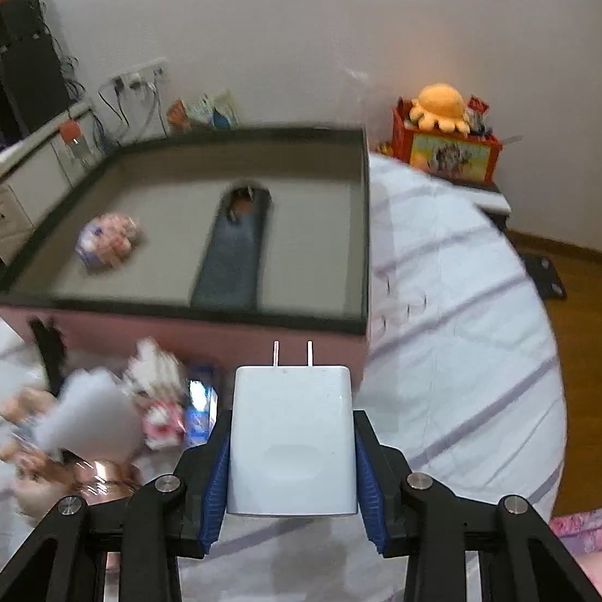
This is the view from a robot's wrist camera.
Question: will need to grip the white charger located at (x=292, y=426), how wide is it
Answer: approximately 0.038 m

